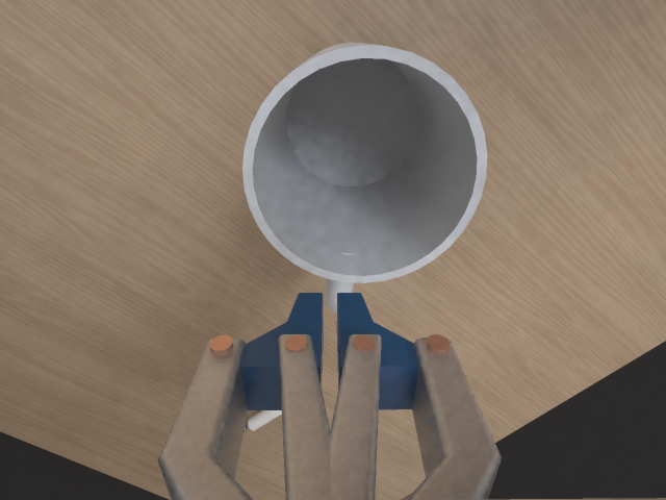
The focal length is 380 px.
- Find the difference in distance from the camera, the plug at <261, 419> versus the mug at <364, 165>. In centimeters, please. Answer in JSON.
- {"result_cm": 9.4}
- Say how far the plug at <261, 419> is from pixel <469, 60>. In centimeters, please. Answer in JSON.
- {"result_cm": 28.1}
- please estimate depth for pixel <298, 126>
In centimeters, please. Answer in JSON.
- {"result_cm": 19.6}
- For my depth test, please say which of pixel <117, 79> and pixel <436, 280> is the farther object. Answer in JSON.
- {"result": "pixel <436, 280>"}
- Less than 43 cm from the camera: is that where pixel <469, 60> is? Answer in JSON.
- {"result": true}
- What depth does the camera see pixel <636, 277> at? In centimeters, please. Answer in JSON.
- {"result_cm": 24.5}
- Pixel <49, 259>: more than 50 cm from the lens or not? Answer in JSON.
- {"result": false}
